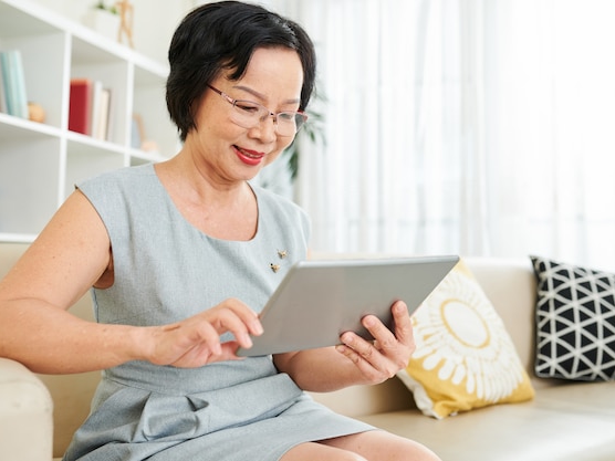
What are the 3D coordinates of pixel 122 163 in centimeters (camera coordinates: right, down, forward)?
(-85, -31, 348)

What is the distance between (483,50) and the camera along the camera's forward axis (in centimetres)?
383

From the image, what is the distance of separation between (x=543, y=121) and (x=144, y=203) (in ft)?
9.43

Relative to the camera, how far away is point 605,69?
138 inches

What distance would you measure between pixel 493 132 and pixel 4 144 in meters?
2.28

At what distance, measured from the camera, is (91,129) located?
3.37 m

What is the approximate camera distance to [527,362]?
241 cm

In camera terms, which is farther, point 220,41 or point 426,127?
point 426,127

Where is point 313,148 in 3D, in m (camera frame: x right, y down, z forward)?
(0.03, -0.46, 4.25)

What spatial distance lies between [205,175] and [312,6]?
320 cm

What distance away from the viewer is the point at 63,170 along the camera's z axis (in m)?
3.11

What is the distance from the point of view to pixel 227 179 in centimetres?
132

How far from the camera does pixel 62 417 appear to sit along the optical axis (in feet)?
4.89

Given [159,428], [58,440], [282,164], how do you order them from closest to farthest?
[159,428]
[58,440]
[282,164]

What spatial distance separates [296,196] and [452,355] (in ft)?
8.08

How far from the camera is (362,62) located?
4.14 meters

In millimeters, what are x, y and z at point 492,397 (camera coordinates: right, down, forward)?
(483, 436, 1979)

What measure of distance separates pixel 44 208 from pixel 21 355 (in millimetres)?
2227

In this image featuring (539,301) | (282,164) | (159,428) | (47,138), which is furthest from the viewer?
(282,164)

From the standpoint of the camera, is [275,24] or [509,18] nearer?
[275,24]

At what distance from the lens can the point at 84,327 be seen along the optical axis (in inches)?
38.6

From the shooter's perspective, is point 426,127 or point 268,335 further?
point 426,127

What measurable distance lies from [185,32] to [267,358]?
573 millimetres
